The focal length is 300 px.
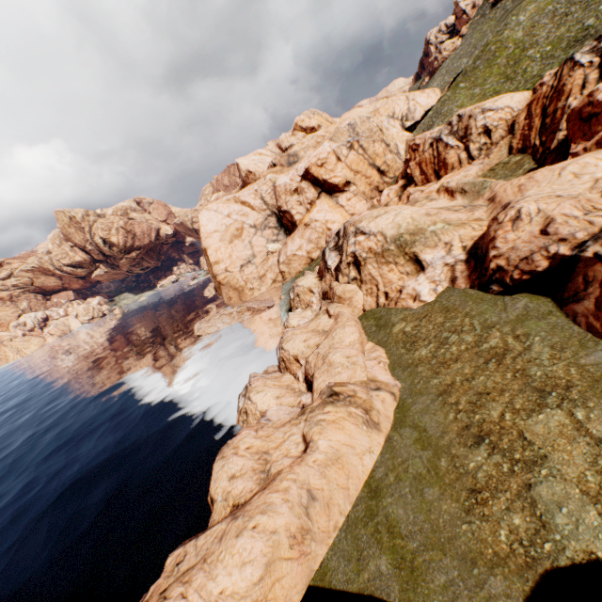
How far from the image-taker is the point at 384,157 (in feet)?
198

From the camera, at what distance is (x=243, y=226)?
66.3 metres

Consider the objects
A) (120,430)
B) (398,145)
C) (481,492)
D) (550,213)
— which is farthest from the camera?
(398,145)

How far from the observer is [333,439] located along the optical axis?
12.5m

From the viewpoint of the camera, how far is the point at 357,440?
13117 millimetres

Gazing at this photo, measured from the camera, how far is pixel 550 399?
446 inches

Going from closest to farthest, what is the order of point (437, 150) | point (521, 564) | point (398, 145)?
point (521, 564) < point (437, 150) < point (398, 145)

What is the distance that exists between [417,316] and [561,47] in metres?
62.6

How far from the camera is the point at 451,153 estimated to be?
41688mm

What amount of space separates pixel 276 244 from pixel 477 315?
52.2 meters

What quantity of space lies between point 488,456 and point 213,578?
389 inches

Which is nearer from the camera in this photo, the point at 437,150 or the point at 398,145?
the point at 437,150

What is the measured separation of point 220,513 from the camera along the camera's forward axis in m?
11.8

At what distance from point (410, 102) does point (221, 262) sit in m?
59.8

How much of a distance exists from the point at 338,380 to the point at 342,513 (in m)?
7.33

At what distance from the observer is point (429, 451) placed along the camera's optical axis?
12.5m

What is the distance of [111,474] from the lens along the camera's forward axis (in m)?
23.2

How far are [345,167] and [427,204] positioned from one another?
97.9ft

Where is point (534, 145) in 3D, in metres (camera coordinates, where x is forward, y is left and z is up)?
(30.05, -23.33, 15.54)

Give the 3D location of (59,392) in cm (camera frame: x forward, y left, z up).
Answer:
(4988, 3998, -1520)

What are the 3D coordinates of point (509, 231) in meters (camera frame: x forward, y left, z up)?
(16.73, -11.58, 3.84)

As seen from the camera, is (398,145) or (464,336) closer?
(464,336)
